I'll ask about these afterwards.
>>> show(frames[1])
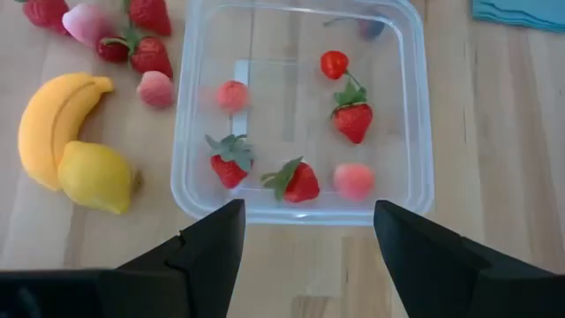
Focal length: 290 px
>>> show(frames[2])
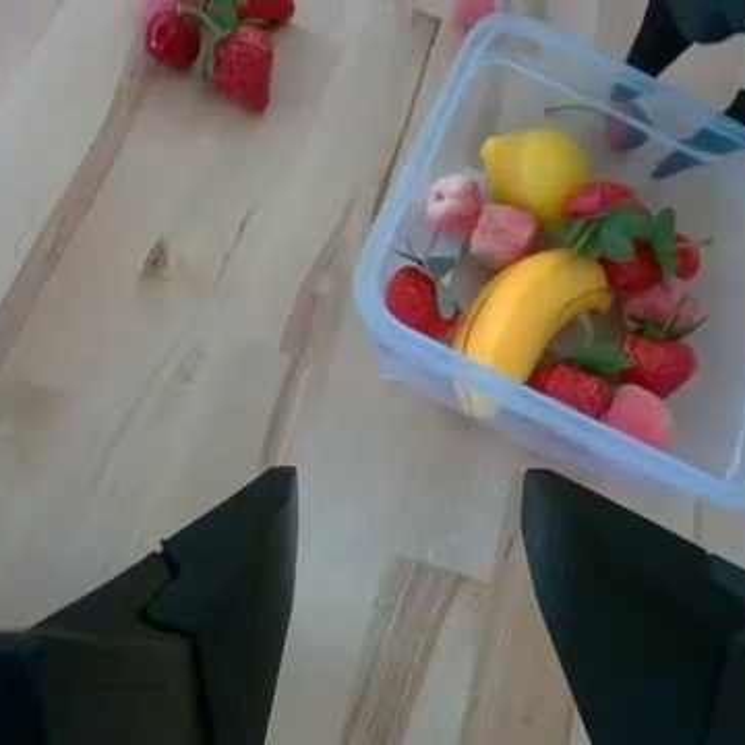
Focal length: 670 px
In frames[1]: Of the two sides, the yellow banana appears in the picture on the left.
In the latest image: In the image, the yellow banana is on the right.
